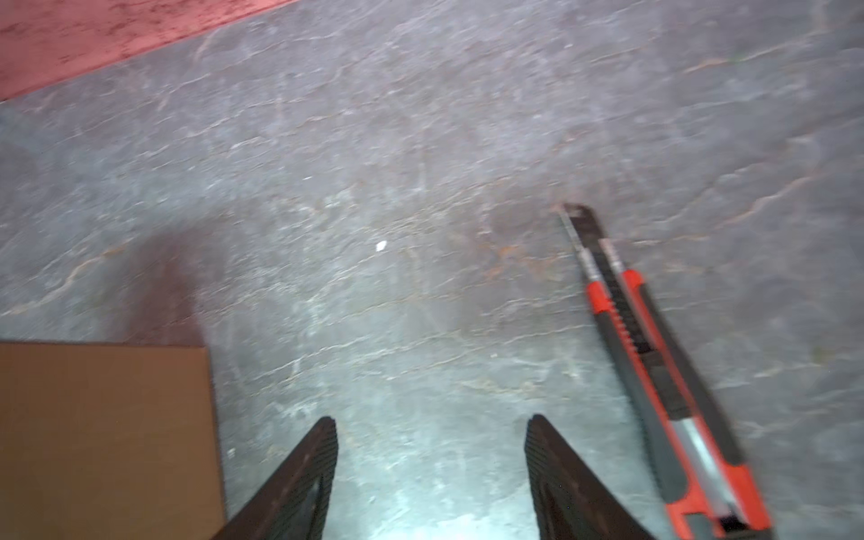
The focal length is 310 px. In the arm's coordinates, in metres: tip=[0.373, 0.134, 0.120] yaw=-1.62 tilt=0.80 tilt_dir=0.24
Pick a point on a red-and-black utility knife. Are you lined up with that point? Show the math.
Red-and-black utility knife: pixel (655, 365)
Going straight down, the gripper lands at: (471, 397)
Gap right in the picture ≈ 0.102 m
Gap up in the picture ≈ 0.018 m
Picture right, in the arm's axes = (cos(yaw), sin(yaw)) = (cos(-1.62), sin(-1.62)) = (-0.049, -0.999)
Picture up, in the arm's axes = (-sin(yaw), cos(yaw)) = (0.999, -0.049)
Move = gap right × picture right + gap up × picture up = 0.102 × (-0.049, -0.999) + 0.018 × (0.999, -0.049) = (0.013, -0.103) m
Target = tip + move = (0.373, 0.134) + (0.013, -0.103) = (0.386, 0.031) m
Distance to move = √(0.013² + (-0.103)²) = 0.104 m
Lined up (within 0.02 m)? 0.104 ≥ 0.02, so no
